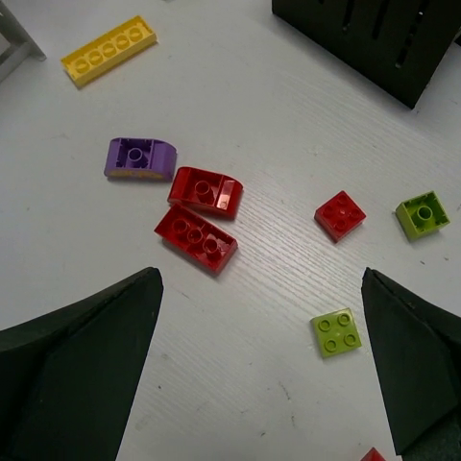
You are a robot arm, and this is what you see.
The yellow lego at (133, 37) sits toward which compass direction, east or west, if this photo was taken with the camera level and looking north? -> West
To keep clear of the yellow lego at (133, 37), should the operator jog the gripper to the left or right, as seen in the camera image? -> Right
